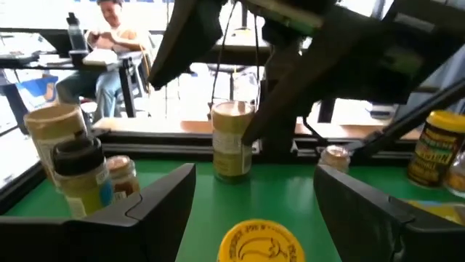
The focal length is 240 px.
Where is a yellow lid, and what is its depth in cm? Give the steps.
Pixel: (259, 241)
Edges: (222, 240), (297, 240)
Apparent size = 297 - 222 = 75 px
Physical size: about 4.4 cm
Depth = focal length * physical size / apparent size = 240 * 4.4 / 75 = 14.1 cm
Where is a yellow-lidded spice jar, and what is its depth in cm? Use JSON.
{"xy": [233, 112], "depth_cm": 30.7}
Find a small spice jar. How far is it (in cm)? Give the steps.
Pixel: (335, 157)
Edges: (322, 152), (349, 162)
Apparent size = sqrt((349 - 322)^2 + (162 - 152)^2) = 29 px
Physical size: about 3.8 cm
Depth = focal length * physical size / apparent size = 240 * 3.8 / 29 = 31.4 cm
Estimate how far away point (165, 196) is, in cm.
7.1
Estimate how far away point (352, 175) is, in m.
0.37
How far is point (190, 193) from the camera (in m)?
0.10
